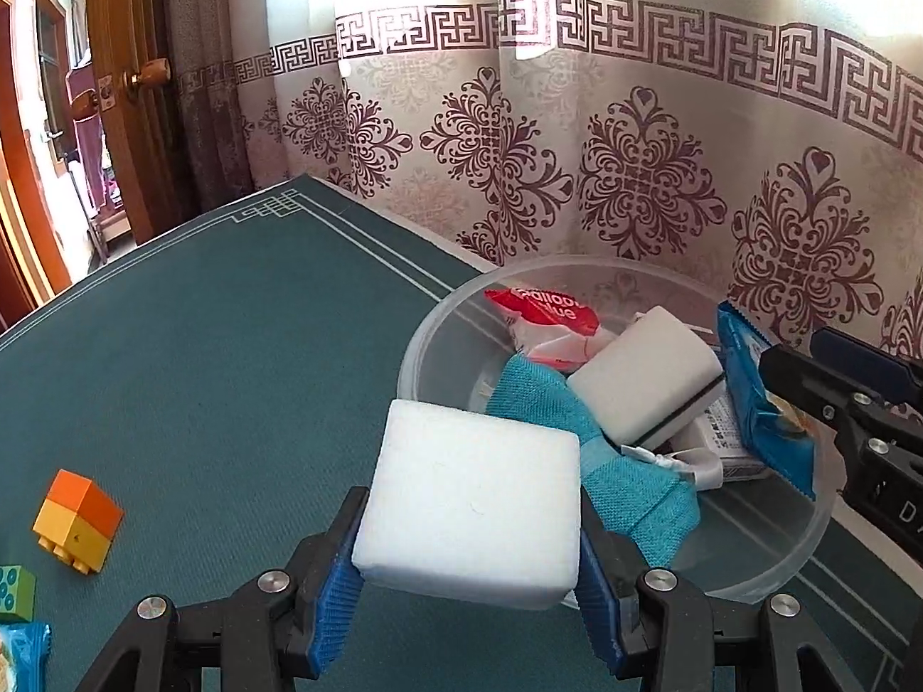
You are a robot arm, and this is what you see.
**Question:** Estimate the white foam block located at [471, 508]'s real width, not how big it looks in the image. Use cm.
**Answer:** 4.8 cm

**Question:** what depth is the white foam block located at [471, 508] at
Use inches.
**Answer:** 3.6 in

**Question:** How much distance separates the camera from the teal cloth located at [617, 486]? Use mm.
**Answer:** 147 mm

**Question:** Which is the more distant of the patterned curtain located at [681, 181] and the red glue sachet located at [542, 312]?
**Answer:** The patterned curtain

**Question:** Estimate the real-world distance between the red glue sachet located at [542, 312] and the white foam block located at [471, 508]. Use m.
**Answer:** 0.151 m

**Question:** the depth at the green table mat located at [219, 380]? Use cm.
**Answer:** 23.9 cm

